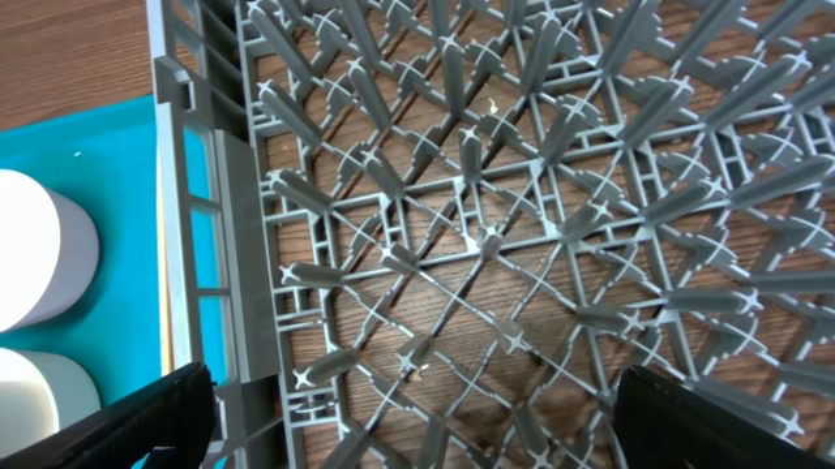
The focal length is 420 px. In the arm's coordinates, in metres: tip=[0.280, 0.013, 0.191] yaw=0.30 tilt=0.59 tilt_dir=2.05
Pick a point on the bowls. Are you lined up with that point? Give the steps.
Bowls: at (39, 248)
Where the gripper would land: (448, 326)
Offset right in the picture ~ -0.280 m
Offset up in the picture ~ 0.050 m
Picture right, in the arm's axes = (cos(yaw), sin(yaw)) = (cos(0.30), sin(0.30)) = (0.955, 0.296)
Picture up, in the arm's axes = (-sin(yaw), cos(yaw)) = (-0.296, 0.955)
Move = offset right * picture right + offset up * picture up = -0.280 * (0.955, 0.296) + 0.050 * (-0.296, 0.955) = (-0.282, -0.035) m
New position = tip + move = (0.280, 0.013) + (-0.282, -0.035) = (-0.002, -0.022) m
Length of the move = sqrt((-0.282)**2 + (-0.035)**2) = 0.284 m
Lined up (within 0.02 m)? 0.284 >= 0.02, so no
